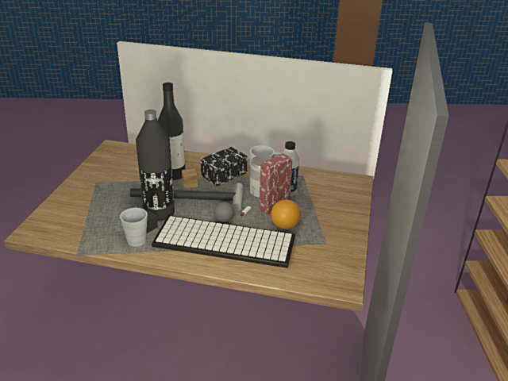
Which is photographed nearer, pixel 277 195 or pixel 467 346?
pixel 277 195

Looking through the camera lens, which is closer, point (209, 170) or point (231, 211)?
point (231, 211)

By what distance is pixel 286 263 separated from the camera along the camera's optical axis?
52.88 inches

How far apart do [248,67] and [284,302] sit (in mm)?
1002

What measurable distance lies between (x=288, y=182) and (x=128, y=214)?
455 mm

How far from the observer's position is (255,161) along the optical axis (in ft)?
5.155

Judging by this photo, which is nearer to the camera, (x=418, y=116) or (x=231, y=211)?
(x=418, y=116)

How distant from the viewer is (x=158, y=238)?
1408 mm

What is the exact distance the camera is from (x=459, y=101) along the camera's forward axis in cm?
405.3

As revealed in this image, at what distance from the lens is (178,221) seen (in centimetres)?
147.1

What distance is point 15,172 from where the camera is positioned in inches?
121.68

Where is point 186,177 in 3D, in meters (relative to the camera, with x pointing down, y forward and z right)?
(-0.039, 1.624, -0.204)

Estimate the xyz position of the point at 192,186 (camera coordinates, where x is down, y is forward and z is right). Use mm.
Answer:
(-13, 1646, -188)

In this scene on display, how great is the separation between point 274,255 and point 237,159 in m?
0.417

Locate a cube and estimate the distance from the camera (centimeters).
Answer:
[190, 178], 162.9 centimeters

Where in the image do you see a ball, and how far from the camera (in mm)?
(224, 212), 1467 mm

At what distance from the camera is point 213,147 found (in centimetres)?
204.7

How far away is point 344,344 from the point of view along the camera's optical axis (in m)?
2.091

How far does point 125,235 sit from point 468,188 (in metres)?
2.284
